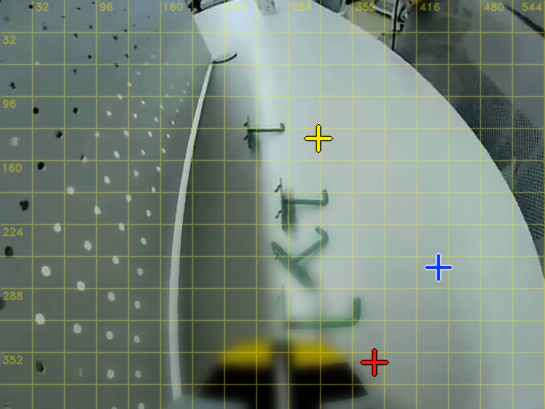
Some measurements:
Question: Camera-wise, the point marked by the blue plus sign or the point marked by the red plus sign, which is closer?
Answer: The point marked by the red plus sign.

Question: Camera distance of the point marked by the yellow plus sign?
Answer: 24.6 cm.

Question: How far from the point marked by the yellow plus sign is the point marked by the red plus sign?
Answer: 21.6 cm.

